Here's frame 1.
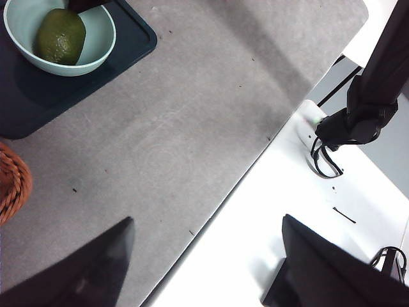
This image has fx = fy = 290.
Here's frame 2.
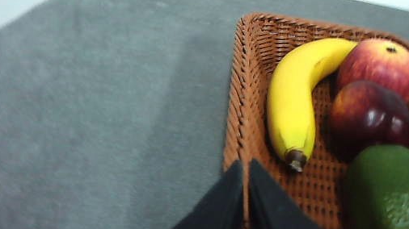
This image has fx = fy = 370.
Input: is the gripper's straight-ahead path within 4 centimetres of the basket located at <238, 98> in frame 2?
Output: Yes.
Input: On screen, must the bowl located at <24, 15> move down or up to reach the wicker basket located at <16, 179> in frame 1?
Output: Down.
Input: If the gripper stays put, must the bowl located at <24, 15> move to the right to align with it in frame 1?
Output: Yes.
